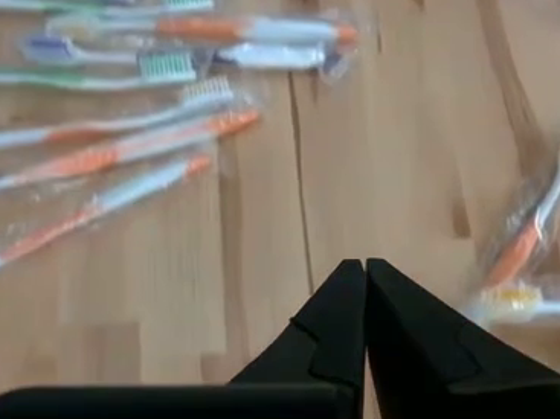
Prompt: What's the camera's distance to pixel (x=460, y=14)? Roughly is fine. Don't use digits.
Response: twenty-nine centimetres

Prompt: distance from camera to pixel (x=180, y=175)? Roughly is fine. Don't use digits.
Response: twenty-eight centimetres

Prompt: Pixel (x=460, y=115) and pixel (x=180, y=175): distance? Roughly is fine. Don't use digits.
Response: sixteen centimetres

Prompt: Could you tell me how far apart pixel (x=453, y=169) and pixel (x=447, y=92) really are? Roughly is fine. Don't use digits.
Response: five centimetres

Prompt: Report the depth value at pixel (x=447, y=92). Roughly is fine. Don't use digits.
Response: twenty-eight centimetres

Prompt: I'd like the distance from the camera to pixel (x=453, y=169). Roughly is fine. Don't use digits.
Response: twenty-six centimetres

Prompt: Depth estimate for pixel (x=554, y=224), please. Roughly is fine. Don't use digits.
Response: twenty-five centimetres

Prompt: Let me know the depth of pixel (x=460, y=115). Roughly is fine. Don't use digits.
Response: twenty-seven centimetres

